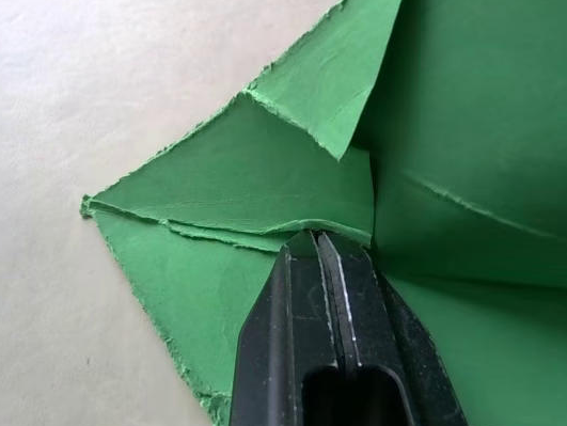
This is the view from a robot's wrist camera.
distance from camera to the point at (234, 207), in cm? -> 10.1 cm
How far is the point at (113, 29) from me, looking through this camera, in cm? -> 12.5 cm
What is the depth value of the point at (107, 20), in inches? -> 5.0 in
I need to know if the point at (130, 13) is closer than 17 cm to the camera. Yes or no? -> Yes
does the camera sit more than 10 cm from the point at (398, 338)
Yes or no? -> No
